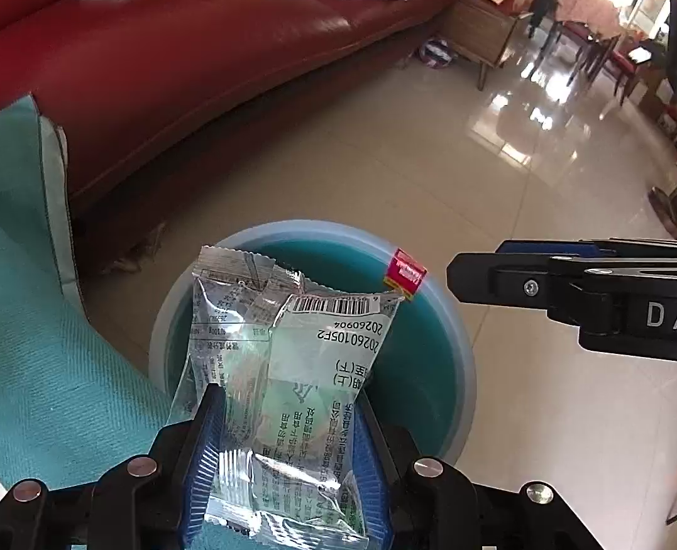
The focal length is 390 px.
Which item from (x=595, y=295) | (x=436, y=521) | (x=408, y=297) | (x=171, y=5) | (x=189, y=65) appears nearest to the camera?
(x=436, y=521)

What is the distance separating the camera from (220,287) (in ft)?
0.415

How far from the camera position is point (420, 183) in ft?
3.483

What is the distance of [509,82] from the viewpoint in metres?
1.874

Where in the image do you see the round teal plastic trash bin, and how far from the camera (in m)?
[450,388], 0.285 m

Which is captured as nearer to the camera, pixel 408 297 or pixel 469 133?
pixel 408 297

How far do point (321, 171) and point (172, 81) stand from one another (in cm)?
55.6

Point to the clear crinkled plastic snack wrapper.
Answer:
(286, 395)

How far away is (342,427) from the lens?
104 millimetres

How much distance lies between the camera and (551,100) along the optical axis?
198.3cm

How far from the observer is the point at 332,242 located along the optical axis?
314 mm

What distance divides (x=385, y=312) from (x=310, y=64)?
0.715 meters

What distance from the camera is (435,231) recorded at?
3.186 ft

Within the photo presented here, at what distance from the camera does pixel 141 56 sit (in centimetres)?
43.5

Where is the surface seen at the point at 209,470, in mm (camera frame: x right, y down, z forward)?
(-30, 48, 82)

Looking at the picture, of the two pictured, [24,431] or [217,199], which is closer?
[24,431]

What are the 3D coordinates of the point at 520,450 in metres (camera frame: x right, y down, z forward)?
(0.408, 0.365, 0.712)

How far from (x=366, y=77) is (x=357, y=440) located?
1.160m

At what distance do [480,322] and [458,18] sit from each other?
136.2cm
